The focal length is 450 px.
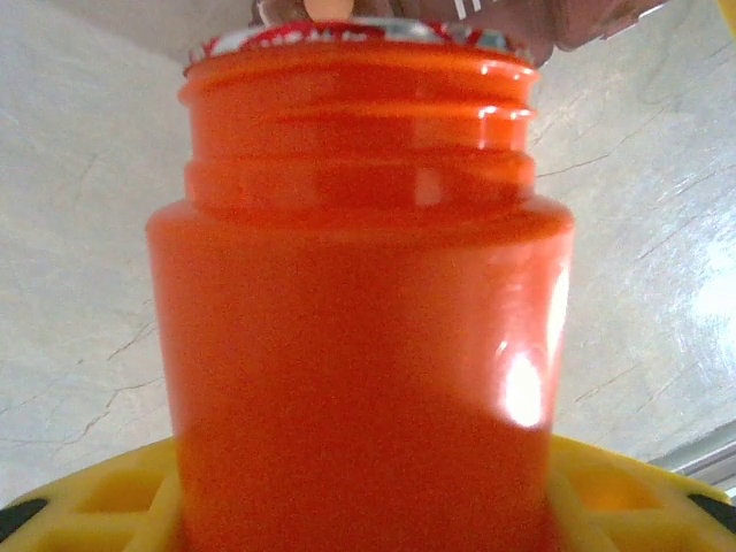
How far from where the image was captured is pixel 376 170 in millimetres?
49

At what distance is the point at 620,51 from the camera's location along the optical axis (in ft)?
0.402

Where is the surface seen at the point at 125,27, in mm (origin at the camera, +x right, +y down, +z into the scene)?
(-53, -57, 101)

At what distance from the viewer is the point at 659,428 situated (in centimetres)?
23.7

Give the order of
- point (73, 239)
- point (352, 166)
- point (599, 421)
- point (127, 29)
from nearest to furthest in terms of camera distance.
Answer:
point (352, 166), point (127, 29), point (73, 239), point (599, 421)

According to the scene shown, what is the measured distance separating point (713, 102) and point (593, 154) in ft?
0.125

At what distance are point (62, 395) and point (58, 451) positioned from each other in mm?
33

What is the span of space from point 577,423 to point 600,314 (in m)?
0.071

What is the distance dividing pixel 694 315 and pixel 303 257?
208 millimetres

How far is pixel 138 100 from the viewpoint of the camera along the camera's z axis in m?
0.110

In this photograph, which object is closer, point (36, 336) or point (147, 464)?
point (147, 464)

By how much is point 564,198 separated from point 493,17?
0.240 feet

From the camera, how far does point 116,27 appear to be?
10.1 cm

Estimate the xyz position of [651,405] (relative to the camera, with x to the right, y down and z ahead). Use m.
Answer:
(0.145, 0.064, 0.224)

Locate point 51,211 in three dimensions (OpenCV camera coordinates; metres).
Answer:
(-0.085, -0.018, 0.122)

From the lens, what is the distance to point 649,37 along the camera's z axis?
0.399 feet

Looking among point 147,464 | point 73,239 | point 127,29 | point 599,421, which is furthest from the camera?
point 599,421

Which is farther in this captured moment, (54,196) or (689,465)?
(689,465)

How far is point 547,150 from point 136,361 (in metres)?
0.152

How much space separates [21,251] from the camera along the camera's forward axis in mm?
127

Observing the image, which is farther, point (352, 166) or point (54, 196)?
point (54, 196)

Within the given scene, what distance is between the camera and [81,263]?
132mm

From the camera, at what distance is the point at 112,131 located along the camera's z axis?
0.113 meters
